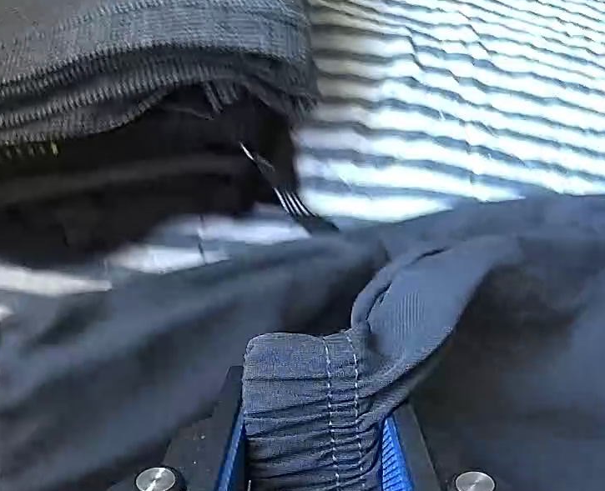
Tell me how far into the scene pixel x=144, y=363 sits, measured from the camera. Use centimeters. 17.9 centimeters
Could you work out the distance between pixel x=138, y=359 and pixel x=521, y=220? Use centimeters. 17.4 centimeters
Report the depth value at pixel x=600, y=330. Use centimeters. 19.9 centimeters
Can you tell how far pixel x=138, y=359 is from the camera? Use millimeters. 179 millimeters
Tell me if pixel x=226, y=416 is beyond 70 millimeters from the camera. yes
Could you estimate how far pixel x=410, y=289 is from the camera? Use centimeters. 15.5 centimeters
